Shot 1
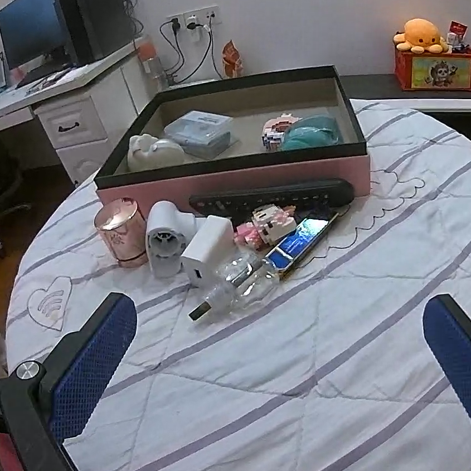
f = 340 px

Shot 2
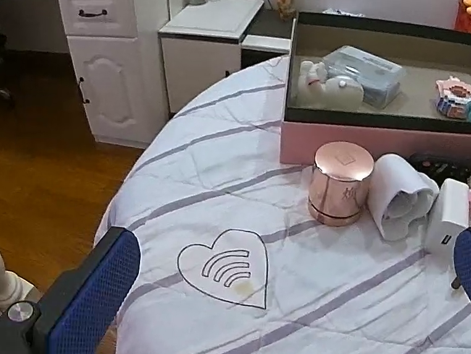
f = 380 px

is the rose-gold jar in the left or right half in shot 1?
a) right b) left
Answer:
b)
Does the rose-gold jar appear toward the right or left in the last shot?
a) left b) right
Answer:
b)
